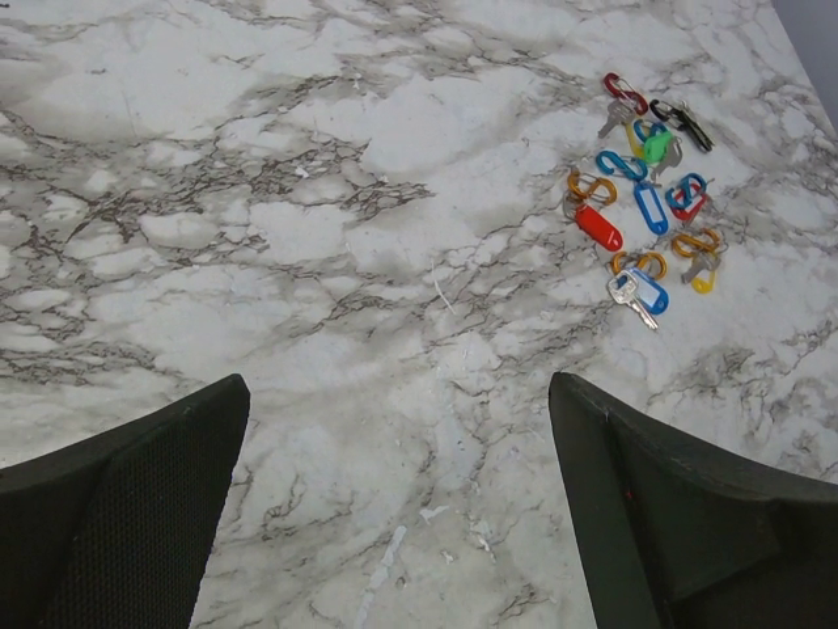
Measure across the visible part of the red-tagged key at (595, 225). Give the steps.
Actual size ~ 4.6 cm
Opposite edges: (578, 210), (621, 247)
Size in the image = sqrt((621 - 578)**2 + (247 - 210)**2) = 57 px
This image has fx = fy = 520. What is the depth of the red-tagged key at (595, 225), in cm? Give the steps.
Depth = focal length * actual size / size in the image = 520 * 4.6 / 57 = 42.0 cm
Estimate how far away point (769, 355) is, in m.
0.441
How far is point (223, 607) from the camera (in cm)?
24.4
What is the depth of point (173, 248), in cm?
28.5
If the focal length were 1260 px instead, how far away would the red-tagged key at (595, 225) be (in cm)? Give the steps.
Depth = focal length * actual size / size in the image = 1260 * 4.6 / 57 = 101.7 cm
